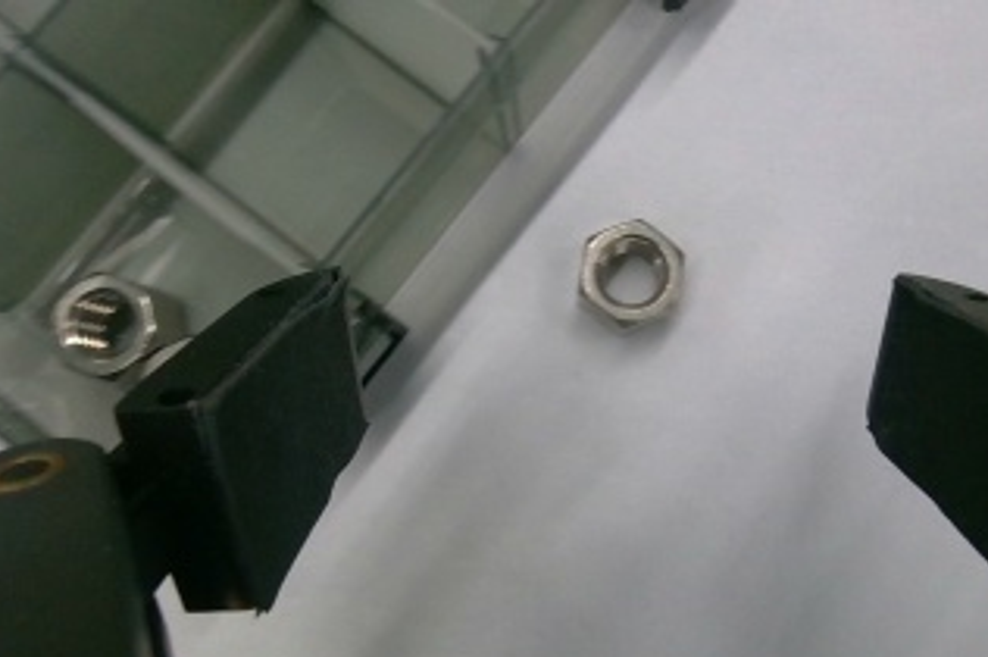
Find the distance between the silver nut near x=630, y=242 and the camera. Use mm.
141
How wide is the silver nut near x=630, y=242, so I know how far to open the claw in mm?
21
